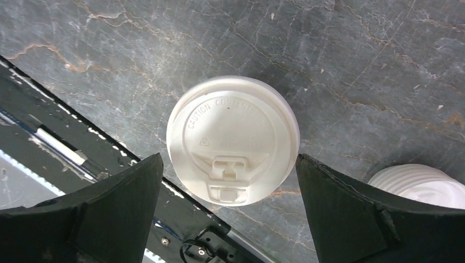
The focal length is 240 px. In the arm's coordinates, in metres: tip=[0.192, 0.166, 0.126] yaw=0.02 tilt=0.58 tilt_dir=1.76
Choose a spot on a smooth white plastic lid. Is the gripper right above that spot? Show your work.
Smooth white plastic lid: at (233, 137)
Spot straight below the gripper: (229, 158)
Gap right in the image ≈ 0.002 m
Gap up in the image ≈ 0.015 m
Image right, in the arm's axes = (cos(yaw), sin(yaw)) = (cos(0.02), sin(0.02)) = (1.000, 0.020)
Image up, in the arm's axes = (-sin(yaw), cos(yaw)) = (-0.020, 1.000)
Move = gap right · image right + gap up · image up = 0.002 · (1.000, 0.020) + 0.015 · (-0.020, 1.000) = (0.002, 0.015) m
Goal = tip + move = (0.192, 0.166) + (0.002, 0.015) = (0.194, 0.181) m
Length of the move = √(0.002² + 0.015²) = 0.015 m
Lined up (within 0.02 m)? 0.015 < 0.02, so yes
